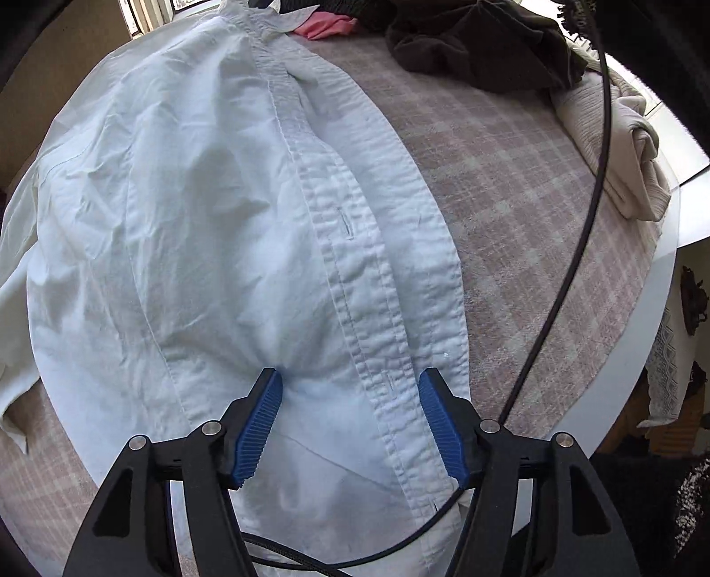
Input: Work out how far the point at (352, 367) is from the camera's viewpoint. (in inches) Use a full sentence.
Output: Relative to the camera, the point at (352, 367) sits at a depth of 4.7 in.
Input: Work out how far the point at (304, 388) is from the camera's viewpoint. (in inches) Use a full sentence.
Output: Relative to the camera, the point at (304, 388) sits at a depth of 4.8 in.
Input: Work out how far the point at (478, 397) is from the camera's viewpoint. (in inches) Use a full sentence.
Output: Relative to the camera, the point at (478, 397) sits at a depth of 5.3 in.
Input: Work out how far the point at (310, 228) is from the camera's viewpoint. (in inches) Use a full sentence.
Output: Relative to the camera, the point at (310, 228) sits at a depth of 4.5 in.
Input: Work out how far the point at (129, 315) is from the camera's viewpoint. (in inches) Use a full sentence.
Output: Relative to the camera, the point at (129, 315) sits at a depth of 4.3 in.
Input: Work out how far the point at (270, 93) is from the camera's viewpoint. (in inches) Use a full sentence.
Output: Relative to the camera, the point at (270, 93) sits at a depth of 5.1 in.
